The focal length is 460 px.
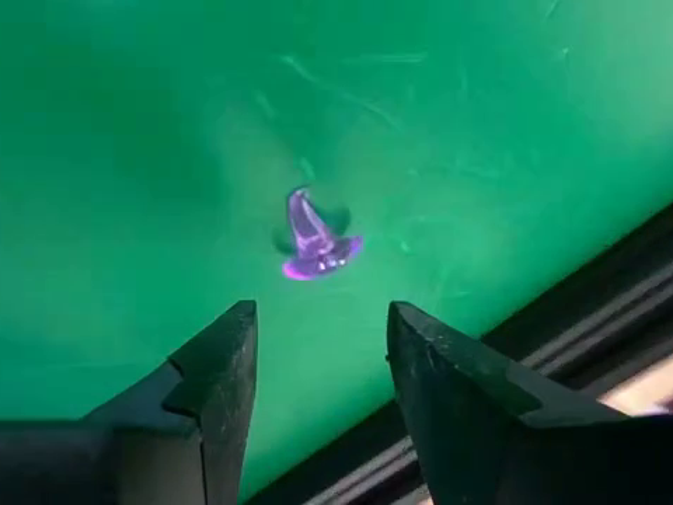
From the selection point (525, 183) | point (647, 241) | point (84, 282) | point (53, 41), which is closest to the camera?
point (53, 41)

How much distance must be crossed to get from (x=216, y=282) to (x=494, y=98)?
0.093m

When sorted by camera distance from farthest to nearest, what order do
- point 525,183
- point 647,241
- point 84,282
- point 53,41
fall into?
1. point 647,241
2. point 525,183
3. point 84,282
4. point 53,41

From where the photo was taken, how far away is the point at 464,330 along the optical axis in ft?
0.612

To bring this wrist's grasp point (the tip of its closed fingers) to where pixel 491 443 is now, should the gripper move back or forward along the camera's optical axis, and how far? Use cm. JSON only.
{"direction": "back", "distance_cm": 4.3}

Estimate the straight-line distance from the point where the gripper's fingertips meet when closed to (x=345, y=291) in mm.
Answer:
46

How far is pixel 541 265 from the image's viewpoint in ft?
0.574

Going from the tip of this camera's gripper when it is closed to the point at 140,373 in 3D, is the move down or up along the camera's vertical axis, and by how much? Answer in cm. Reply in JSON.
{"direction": "down", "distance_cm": 2.4}

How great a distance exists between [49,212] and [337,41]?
3.17 inches

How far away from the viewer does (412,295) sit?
0.166m

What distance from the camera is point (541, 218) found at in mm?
159

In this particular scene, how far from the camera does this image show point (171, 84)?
0.098 meters

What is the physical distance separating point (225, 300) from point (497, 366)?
90 millimetres

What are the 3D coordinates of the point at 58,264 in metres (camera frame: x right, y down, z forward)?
(-0.075, 0.003, 0.117)

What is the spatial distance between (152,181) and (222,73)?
0.032m

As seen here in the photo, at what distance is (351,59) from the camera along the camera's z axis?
10.7cm

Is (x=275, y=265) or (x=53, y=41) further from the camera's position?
(x=275, y=265)

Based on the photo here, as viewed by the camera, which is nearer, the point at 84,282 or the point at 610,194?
the point at 84,282

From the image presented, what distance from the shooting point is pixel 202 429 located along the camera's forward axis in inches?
2.29

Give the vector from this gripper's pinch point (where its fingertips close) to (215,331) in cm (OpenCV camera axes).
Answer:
(-2.3, -0.3, -2.4)

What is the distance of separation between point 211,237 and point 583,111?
0.112 metres

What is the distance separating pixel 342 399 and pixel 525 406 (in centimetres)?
13.9

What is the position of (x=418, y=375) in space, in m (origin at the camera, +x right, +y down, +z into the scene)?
(0.015, 0.023, 0.089)

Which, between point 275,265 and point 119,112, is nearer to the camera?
point 119,112

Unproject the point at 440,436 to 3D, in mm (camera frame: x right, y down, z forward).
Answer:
(18, 32, 81)

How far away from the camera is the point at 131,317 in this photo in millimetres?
135

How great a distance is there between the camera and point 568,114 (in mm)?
136
